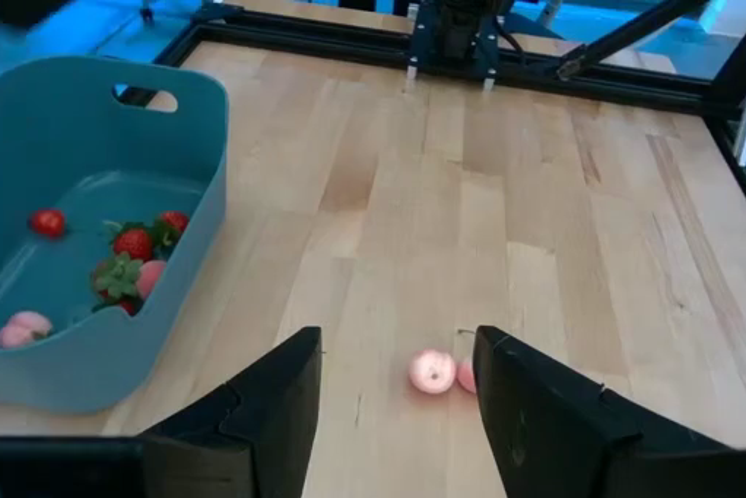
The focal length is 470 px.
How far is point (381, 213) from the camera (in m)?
0.475
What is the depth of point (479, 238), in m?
0.464
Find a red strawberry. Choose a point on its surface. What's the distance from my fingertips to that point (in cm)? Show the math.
Where the fingertips would meet: at (401, 350), depth ~ 11.0 cm
Red strawberry: at (135, 241), depth ~ 38.7 cm
Ahead = object depth - fingertip depth = 38.7 - 11.0 = 27.7 cm
Right of the fingertips ~ -19.3 cm
Down from the fingertips ~ -4.0 cm
Straight-line distance = sqrt(ahead**2 + right**2 + down**2) = sqrt(27.7**2 + (-19.3)**2 + (-4.0)**2) = 34.0 cm
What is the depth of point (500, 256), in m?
0.450
